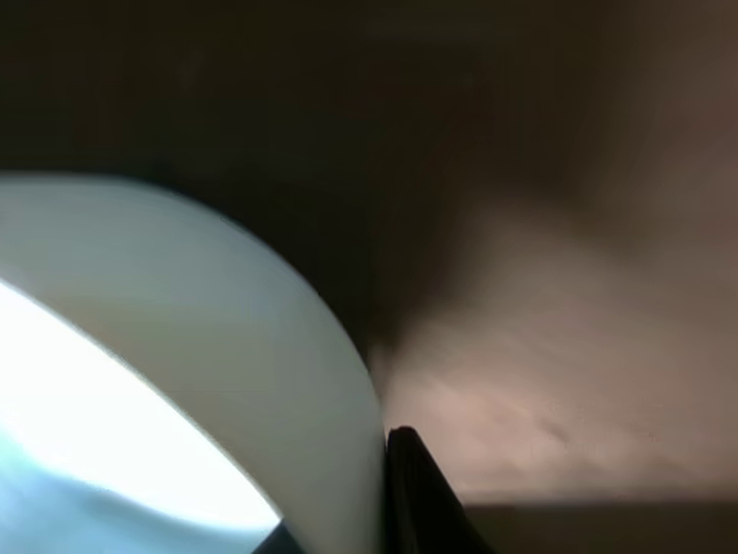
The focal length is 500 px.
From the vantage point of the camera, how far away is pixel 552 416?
0.113m

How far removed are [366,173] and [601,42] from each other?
46 mm

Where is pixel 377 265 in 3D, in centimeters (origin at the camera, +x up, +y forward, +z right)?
(0.2, 10.3, 0.2)

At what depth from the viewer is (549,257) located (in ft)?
0.324

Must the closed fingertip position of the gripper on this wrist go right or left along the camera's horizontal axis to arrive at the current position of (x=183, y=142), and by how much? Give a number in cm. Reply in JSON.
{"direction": "left", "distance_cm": 3.5}

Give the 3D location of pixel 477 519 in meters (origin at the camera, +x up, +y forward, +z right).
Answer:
(-0.062, 0.127, 0.028)

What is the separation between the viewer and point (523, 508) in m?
0.125

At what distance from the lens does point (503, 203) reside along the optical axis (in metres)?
0.096

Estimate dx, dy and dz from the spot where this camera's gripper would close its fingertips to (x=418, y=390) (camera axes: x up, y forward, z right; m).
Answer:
(0.008, 0.019, 0.012)

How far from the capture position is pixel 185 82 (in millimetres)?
93

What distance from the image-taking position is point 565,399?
0.111 metres

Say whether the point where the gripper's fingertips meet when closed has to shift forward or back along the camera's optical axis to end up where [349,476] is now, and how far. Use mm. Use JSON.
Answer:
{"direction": "back", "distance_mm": 23}

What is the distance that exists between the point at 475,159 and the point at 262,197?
0.139 feet

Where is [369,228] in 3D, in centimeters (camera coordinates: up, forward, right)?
(1.0, 10.0, 0.0)

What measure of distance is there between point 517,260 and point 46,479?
0.385 feet

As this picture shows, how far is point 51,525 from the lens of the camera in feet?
0.374

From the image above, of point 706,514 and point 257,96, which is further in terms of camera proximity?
point 706,514

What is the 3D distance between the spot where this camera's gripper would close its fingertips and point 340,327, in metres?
0.025

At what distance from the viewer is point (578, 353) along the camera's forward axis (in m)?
0.106

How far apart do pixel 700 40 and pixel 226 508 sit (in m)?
0.132

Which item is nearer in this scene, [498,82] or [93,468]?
[498,82]

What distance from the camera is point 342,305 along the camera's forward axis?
10.7 centimetres

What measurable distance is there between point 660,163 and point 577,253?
0.021 metres
